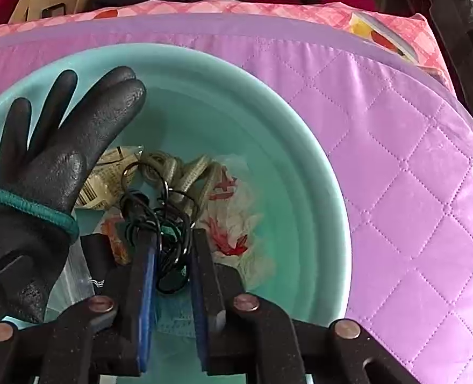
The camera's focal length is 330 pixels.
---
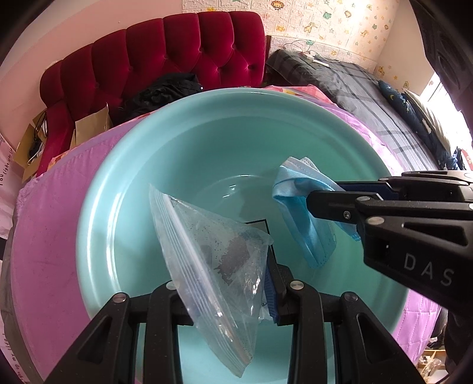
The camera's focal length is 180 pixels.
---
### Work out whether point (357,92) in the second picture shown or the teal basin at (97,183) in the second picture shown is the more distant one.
point (357,92) in the second picture shown

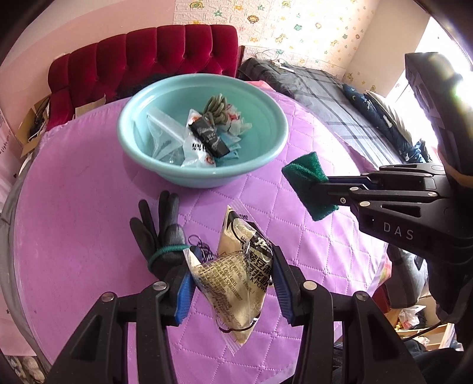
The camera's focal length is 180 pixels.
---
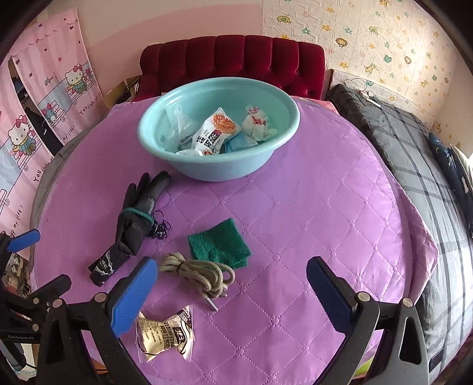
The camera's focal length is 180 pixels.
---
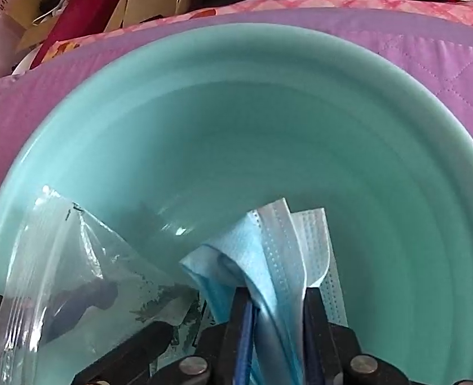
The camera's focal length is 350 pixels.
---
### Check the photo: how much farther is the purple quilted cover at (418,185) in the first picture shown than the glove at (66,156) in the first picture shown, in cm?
12.5

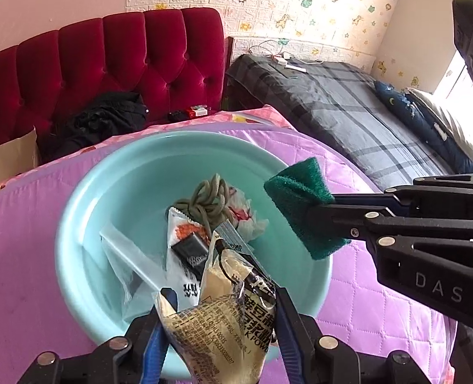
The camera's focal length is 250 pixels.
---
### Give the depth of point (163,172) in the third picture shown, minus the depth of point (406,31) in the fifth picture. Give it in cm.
-5.8

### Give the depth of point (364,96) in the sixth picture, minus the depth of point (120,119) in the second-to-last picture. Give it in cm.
118.1

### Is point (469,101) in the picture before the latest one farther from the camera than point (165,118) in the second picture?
Yes.

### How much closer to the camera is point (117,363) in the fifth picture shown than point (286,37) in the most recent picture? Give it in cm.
125.9

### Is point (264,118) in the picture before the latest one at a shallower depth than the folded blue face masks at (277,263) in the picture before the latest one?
No.

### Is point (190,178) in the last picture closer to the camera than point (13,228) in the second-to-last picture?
No.

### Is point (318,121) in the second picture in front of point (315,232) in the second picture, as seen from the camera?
No.

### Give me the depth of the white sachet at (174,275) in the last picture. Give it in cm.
22.6

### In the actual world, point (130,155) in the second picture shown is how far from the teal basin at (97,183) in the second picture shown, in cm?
3.5

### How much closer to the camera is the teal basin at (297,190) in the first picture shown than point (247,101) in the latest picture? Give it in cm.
111.6

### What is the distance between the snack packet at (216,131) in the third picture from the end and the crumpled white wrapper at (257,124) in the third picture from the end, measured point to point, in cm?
7.6

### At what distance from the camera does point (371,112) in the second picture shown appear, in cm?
71.4

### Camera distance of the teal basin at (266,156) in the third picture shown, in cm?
21.5

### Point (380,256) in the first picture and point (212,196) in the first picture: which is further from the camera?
point (380,256) in the first picture

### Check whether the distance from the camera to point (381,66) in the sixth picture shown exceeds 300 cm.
No.

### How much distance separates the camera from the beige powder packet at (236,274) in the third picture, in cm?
9.6

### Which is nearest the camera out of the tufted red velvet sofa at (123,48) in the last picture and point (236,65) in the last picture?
tufted red velvet sofa at (123,48) in the last picture

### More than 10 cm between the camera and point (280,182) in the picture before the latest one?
Yes.

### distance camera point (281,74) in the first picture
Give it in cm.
29.4

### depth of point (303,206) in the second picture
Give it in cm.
12.1

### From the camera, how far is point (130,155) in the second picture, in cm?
12.6

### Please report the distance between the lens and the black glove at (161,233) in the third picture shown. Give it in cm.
21.6

